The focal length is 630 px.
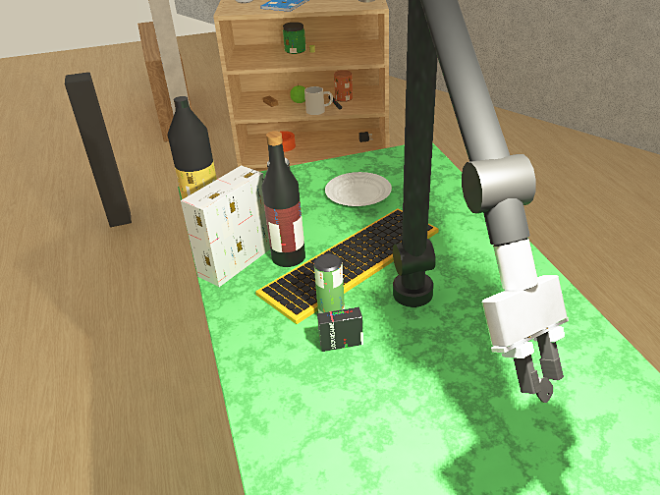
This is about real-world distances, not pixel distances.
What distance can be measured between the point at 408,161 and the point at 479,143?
338 millimetres

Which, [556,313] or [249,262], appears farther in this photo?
[249,262]

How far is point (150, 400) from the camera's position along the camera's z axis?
2.175 metres

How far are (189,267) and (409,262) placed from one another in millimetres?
1745

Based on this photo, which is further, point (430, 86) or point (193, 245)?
point (193, 245)

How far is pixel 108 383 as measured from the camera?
225.0 centimetres

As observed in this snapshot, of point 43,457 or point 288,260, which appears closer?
point 288,260

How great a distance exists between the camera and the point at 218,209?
1272mm

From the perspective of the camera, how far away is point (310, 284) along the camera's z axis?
4.310ft

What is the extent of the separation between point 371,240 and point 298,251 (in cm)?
17.3

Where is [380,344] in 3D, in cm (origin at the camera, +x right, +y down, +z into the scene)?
(9.5, 18.2, 118.3)

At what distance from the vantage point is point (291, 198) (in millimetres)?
1300

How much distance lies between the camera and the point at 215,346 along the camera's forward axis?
120.8 cm

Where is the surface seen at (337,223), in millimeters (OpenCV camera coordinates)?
(18, -58, 1523)

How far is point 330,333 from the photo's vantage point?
1153 millimetres

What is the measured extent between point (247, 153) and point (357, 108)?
1.690 ft

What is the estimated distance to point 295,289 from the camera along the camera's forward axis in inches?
51.33
